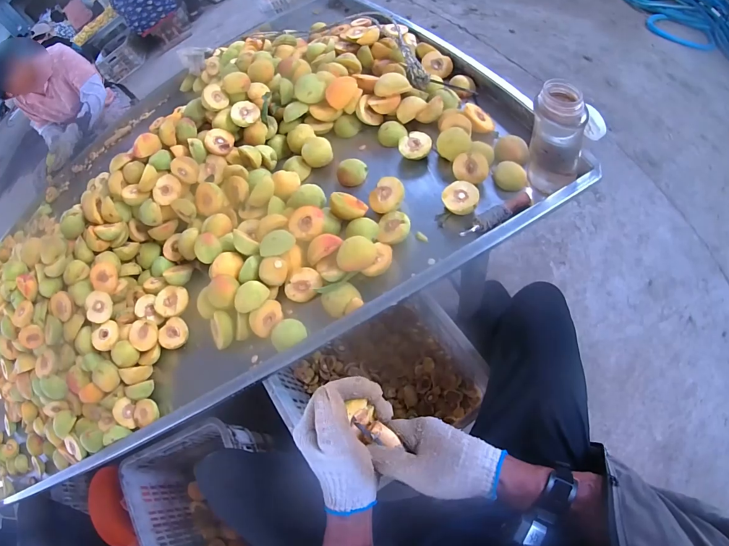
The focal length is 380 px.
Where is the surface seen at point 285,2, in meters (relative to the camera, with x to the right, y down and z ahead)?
(-0.266, -1.038, 1.159)

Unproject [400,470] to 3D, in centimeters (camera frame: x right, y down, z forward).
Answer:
(3.7, 18.2, 32.1)

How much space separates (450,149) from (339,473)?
1.858 feet

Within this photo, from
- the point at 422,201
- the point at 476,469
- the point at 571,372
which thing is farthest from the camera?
the point at 422,201

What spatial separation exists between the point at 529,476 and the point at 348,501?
7.18 inches

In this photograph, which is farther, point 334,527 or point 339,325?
point 339,325

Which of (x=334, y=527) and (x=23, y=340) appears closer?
(x=334, y=527)

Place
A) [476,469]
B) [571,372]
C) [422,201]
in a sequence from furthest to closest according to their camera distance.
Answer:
[422,201]
[571,372]
[476,469]

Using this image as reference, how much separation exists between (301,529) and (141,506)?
1.818 feet

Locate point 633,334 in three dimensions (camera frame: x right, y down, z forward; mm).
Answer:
(751, 149, 855)

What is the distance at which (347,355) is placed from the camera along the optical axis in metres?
0.94

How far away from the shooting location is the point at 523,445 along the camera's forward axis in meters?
0.42

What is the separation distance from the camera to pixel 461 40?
5.097 feet

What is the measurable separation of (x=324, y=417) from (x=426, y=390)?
494 millimetres

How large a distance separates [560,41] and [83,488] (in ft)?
8.90

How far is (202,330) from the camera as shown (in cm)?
66.0

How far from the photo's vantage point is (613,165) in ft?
3.64

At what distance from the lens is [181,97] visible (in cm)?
111.2

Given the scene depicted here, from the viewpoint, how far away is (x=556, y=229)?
3.412ft

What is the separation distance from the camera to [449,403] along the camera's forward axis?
2.506 ft

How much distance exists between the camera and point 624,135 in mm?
1182

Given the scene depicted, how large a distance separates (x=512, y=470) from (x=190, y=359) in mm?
588

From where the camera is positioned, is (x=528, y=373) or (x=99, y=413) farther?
(x=99, y=413)
